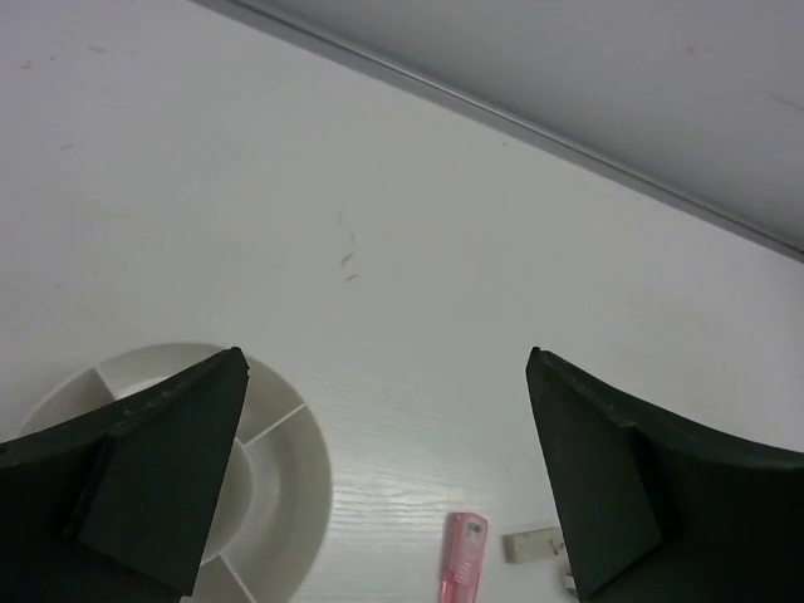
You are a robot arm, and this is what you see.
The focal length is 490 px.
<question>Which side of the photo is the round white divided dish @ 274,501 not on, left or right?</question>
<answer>right</answer>
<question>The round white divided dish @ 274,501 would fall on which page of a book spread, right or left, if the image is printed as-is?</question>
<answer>left</answer>
